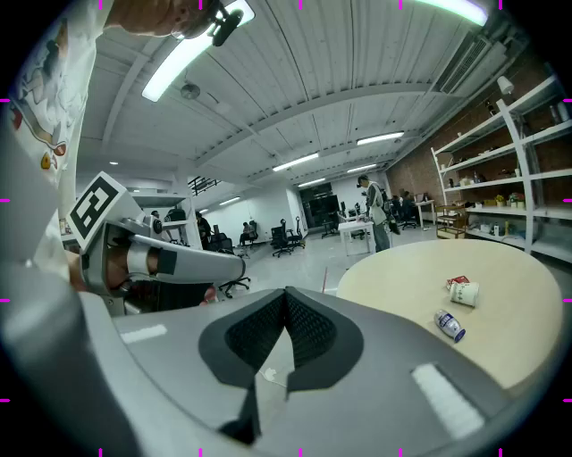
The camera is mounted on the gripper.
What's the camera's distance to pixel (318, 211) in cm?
584 centimeters.
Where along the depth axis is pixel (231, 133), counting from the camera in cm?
216 centimeters.
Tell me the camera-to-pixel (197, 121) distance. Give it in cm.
161 centimeters.
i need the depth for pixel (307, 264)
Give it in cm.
308 centimeters.
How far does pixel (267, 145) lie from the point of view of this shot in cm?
291 centimeters.
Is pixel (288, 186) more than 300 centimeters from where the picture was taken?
Yes.
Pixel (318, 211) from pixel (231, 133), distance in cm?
455 centimeters.
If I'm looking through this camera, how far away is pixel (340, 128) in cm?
265 centimeters.
